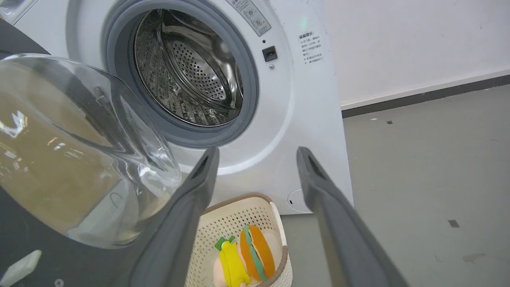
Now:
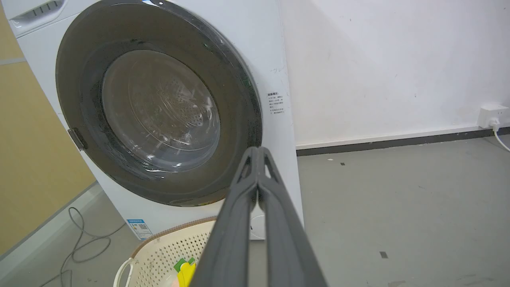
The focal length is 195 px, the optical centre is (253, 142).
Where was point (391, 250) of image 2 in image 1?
[461, 218]
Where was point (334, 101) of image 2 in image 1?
[375, 48]
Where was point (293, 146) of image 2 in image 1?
[337, 103]
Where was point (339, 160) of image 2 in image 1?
[384, 118]
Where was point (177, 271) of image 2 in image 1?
[219, 250]
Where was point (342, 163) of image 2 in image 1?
[389, 122]
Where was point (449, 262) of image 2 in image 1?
out of view
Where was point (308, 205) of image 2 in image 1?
[352, 173]
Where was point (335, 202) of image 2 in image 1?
[385, 167]
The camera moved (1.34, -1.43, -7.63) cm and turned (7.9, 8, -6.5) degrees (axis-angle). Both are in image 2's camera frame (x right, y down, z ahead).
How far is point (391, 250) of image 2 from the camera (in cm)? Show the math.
Match in image 1: (461, 218)
Lens distortion: too large to triangulate
Depth ≈ 55.2 cm
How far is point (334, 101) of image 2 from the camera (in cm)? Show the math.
Match in image 1: (375, 48)
Lens distortion: small
Corrected for the turn = (375, 48) rotated by (-7.9, -8, 6.5) degrees = (342, 96)
Shift in x = 342 − 334 = 8 px, too small to triangulate
Depth ≈ 90.8 cm
